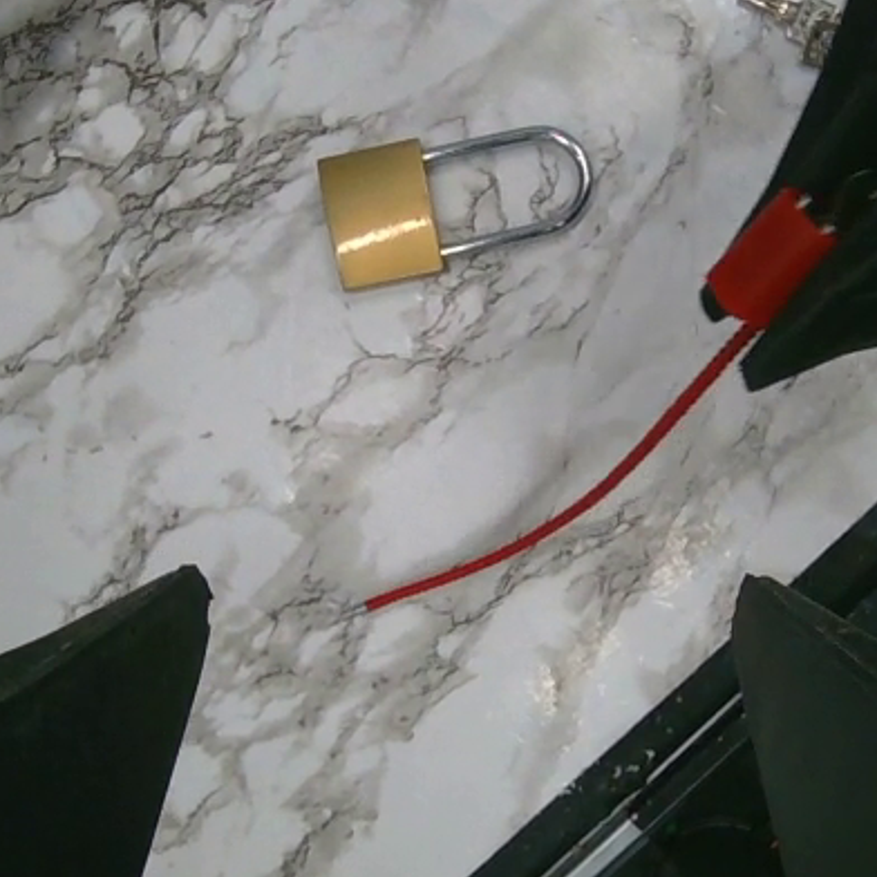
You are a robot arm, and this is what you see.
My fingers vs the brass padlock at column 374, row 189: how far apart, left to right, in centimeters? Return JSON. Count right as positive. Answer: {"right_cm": -5.0}
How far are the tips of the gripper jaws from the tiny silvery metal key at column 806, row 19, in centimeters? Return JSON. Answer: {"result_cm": 33.3}
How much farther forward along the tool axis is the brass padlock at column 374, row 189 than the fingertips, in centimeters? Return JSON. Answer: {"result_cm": 25.4}
